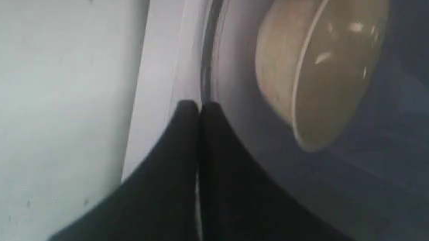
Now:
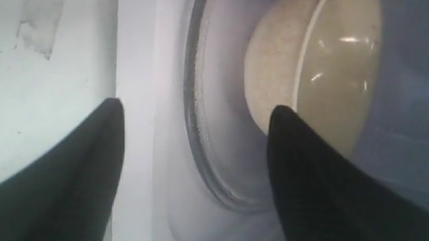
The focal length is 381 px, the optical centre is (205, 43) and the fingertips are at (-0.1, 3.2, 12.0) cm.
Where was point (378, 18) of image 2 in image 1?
[386, 10]
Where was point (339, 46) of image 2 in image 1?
[346, 31]
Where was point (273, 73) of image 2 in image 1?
[283, 44]
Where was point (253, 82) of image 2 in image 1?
[264, 50]
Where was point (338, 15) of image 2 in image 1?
[350, 0]
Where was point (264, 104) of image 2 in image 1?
[270, 72]
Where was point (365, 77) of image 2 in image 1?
[366, 65]
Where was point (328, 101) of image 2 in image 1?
[328, 81]
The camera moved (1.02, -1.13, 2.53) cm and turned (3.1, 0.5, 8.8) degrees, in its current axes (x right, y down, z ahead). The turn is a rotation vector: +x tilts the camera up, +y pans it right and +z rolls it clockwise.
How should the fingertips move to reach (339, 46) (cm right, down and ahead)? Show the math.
Same point in image 1: (346, 31)
Lens distortion: small, but the shift is too small to rely on once the turn is undone
Depth by eye ≈ 27.6 cm
Right of the camera = (x - centre x) · depth / focal length = (339 - 205) · 27.6 / 381 = 9.7 cm
Down from the camera = (y - centre y) · depth / focal length = (46 - 43) · 27.6 / 381 = 0.2 cm
Offset = (right, down, depth) - fingertips = (9.7, 0.2, 27.6) - (-0.1, 3.2, 12.0) = (9.8, -3.0, 15.6) cm
Would closing now pinch that exact spot? no
